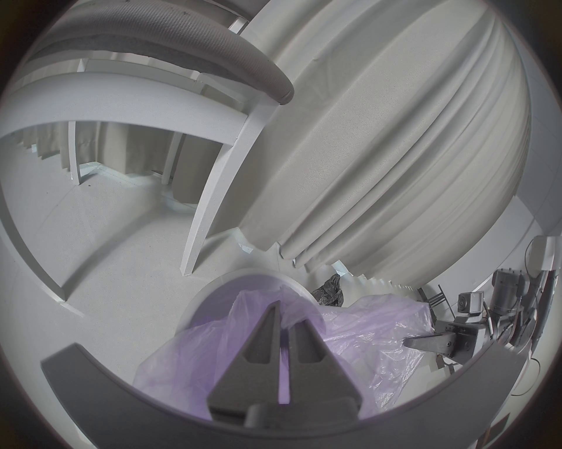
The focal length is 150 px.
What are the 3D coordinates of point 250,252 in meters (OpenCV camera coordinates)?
(-0.116, 0.102, 0.554)

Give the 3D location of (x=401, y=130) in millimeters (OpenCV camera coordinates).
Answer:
(326, -256, 300)

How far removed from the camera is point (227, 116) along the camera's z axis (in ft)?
0.422

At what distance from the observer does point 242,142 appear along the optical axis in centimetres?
16.0

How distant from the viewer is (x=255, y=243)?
56.5 cm

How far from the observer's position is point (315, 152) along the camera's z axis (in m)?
0.370

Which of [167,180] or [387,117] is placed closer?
[387,117]

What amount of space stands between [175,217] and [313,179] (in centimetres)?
44.7

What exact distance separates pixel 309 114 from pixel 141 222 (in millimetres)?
548

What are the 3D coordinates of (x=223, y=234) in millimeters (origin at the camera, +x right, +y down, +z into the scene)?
(-209, 35, 527)

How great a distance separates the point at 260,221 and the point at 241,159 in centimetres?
34.4

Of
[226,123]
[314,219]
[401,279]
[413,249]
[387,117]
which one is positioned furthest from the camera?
[401,279]

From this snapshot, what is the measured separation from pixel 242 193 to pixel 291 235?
0.779 feet

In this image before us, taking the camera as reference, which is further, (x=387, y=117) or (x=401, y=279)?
(x=401, y=279)

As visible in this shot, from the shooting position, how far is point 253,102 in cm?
13.3

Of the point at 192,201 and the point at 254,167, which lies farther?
the point at 192,201

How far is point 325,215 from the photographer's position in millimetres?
475

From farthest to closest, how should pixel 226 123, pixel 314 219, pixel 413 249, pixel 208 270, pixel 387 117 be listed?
pixel 413 249 > pixel 314 219 > pixel 208 270 > pixel 387 117 > pixel 226 123

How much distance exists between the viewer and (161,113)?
90 mm

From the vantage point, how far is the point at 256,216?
1.679 ft

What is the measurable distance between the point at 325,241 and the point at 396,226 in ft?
1.522

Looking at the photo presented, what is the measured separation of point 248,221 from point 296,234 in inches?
7.01

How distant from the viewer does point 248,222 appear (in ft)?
1.755
